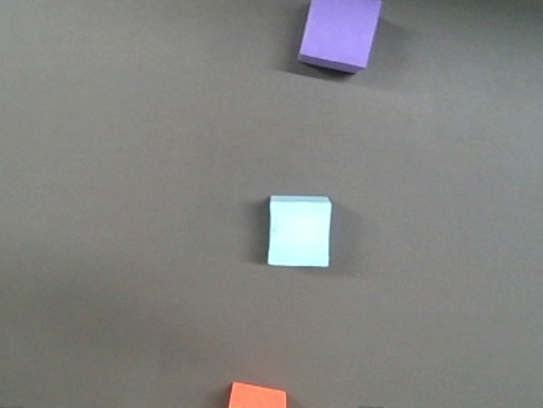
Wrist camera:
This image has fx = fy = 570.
If you index the photo as a matrix with rows counted from the top, does the sky-blue cube at x=299, y=218 sit in a later row than the purple block at x=339, y=32?
(A) yes (B) no
A
With y pointing up, when moving the mouse from the sky-blue cube at x=299, y=218 to the purple block at x=339, y=32, is the vertical offset negative or positive?
(A) positive (B) negative
A
